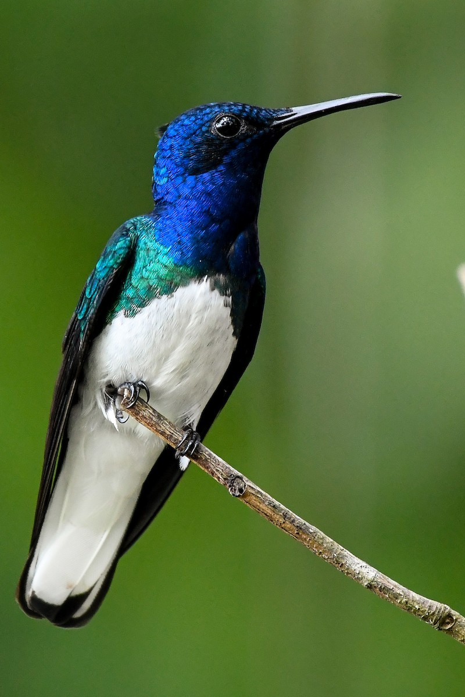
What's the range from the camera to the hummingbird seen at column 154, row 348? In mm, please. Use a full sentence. The estimated depth of the hummingbird seen at column 154, row 348 from the camera is 158 mm.
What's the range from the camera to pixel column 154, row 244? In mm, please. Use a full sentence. The estimated depth of pixel column 154, row 244 from the camera is 158 mm.
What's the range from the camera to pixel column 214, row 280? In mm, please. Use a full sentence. The estimated depth of pixel column 214, row 280 from the camera is 156 mm.
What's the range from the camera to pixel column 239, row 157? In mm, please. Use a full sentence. The estimated depth of pixel column 239, row 157 from the camera is 161 mm.
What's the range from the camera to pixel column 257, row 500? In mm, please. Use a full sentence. The estimated depth of pixel column 257, row 500 from the camera is 137 mm.
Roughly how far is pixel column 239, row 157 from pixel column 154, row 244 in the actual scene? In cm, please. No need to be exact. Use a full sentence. The vector from pixel column 239, row 157 to pixel column 154, row 244 has a length of 2 cm.
